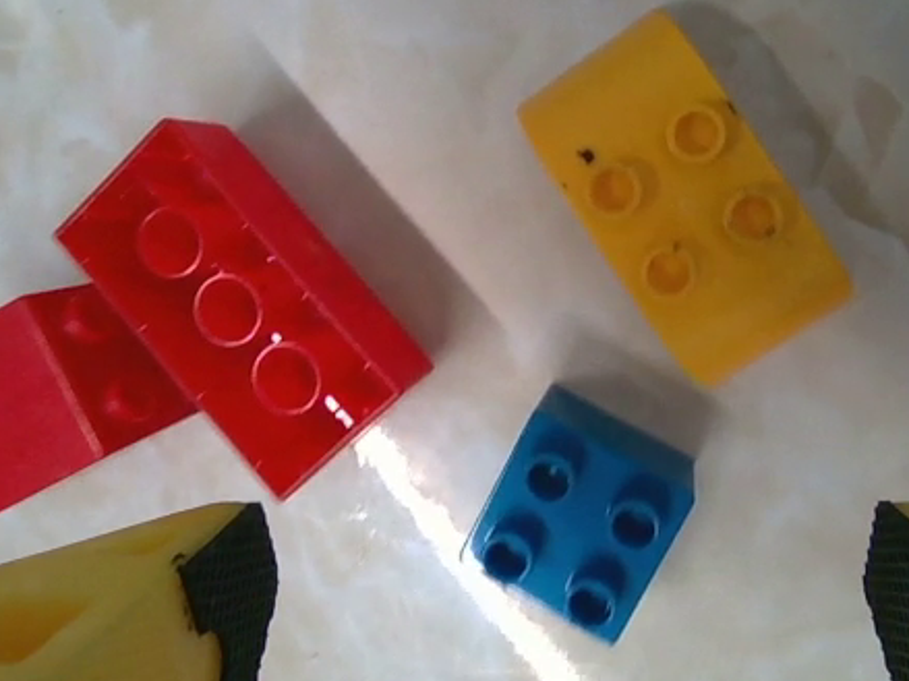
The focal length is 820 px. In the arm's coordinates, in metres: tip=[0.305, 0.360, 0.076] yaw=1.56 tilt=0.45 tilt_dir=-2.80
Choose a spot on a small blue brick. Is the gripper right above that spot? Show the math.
Small blue brick: pixel (584, 514)
Spot straight below the gripper: (615, 430)
Gap right in the image ≈ -0.005 m
Gap up in the image ≈ -0.013 m
Image right, in the arm's axes = (cos(yaw), sin(yaw)) = (cos(1.56), sin(1.56)) = (0.011, 1.000)
Image up, in the arm's axes = (-sin(yaw), cos(yaw)) = (-1.000, 0.011)
Move = gap right × image right + gap up × image up = -0.005 × (0.011, 1.000) + (-0.013) × (-1.000, 0.011) = (0.013, -0.005) m
New position = tip + move = (0.305, 0.360) + (0.013, -0.005) = (0.318, 0.355) m
Distance to move = √(0.013² + (-0.005)²) = 0.014 m
Lined up (within 0.02 m)? 0.014 < 0.02, so yes
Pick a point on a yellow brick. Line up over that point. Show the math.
Yellow brick: pixel (682, 197)
Spot straight below the gripper: (615, 430)
Gap right in the image ≈ 0.011 m
Gap up in the image ≈ 0.041 m
Image right, in the arm's axes = (cos(yaw), sin(yaw)) = (cos(1.56), sin(1.56)) = (0.011, 1.000)
Image up, in the arm's axes = (-sin(yaw), cos(yaw)) = (-1.000, 0.011)
Move = gap right × image right + gap up × image up = 0.011 × (0.011, 1.000) + 0.041 × (-1.000, 0.011) = (-0.041, 0.011) m
New position = tip + move = (0.305, 0.360) + (-0.041, 0.011) = (0.264, 0.371) m
Distance to move = √((-0.041)² + 0.011²) = 0.042 m
Lined up before the move (within 0.02 m)? 0.042 ≥ 0.02, so no
